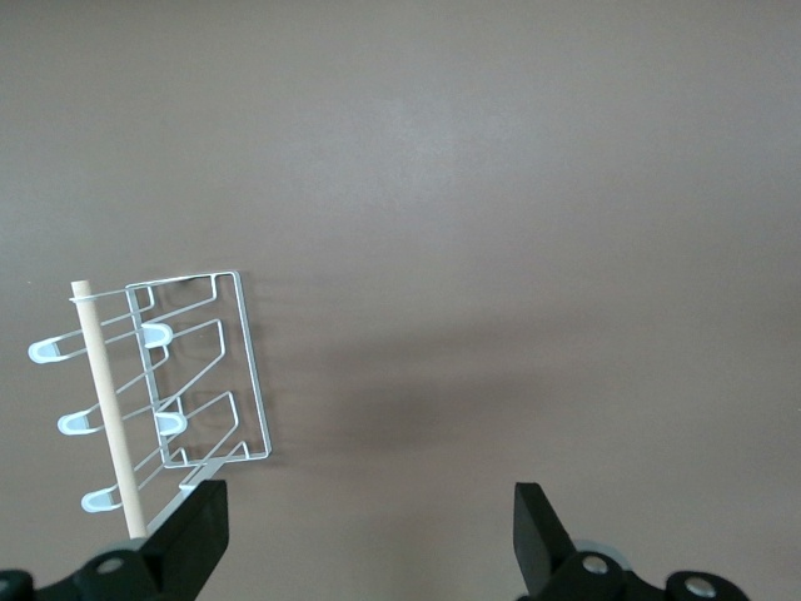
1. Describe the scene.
A white wire rack with rounded tips and a pale rod running along it is on the left, over a plain grey-brown surface. Two black gripper fingers reach in from the bottom corners. Soft shadows fall across the middle of the surface.
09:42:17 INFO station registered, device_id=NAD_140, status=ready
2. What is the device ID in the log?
The device ID is NAD_140.
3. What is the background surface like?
It is a plain, smooth grey-brown surface.
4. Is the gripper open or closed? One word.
Open
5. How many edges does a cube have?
Twelve edges
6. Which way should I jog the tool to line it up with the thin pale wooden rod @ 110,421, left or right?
left
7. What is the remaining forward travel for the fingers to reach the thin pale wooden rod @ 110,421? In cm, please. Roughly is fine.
roughly 24 cm
